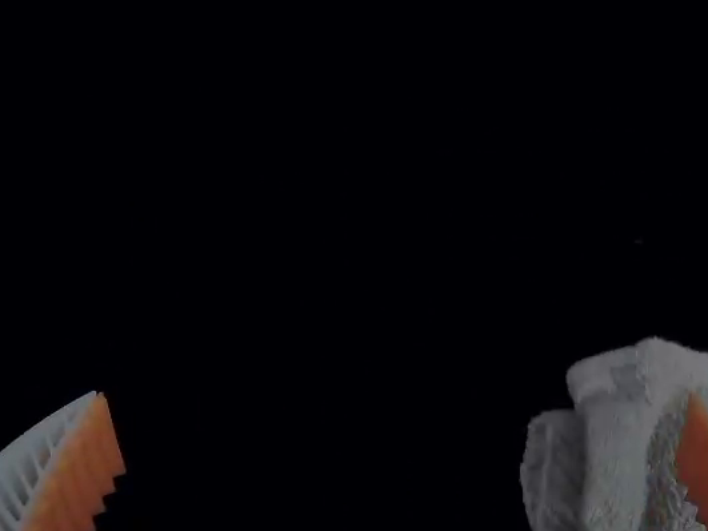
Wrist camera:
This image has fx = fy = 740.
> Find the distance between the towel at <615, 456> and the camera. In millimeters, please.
I'd estimate 173 millimeters.
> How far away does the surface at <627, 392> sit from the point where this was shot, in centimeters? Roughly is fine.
Maybe 18 centimeters.
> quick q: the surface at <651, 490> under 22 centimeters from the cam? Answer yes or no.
yes
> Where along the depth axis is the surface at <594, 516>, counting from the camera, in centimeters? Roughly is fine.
Looks like 17 centimeters.
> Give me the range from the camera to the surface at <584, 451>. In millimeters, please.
The depth is 179 millimeters.
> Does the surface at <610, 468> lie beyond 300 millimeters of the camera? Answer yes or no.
no
